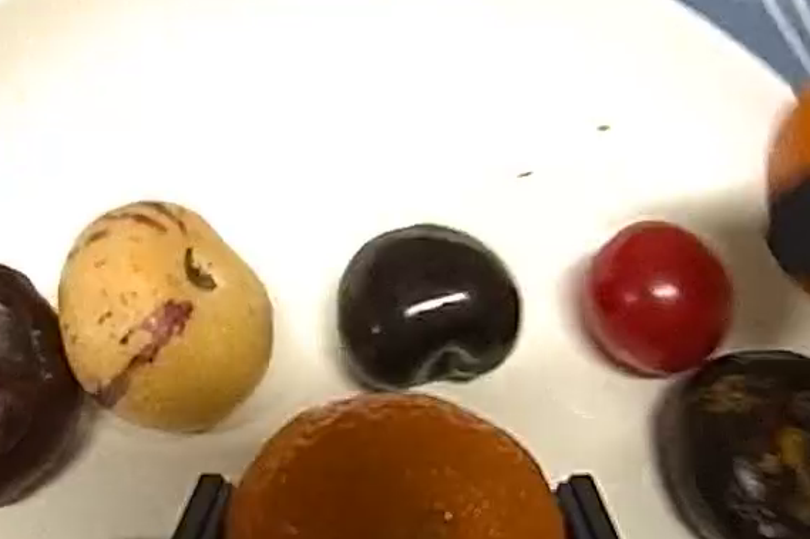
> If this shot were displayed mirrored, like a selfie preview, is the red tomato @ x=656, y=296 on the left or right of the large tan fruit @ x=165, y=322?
left
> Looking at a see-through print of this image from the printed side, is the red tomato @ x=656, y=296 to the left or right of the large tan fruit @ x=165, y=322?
right
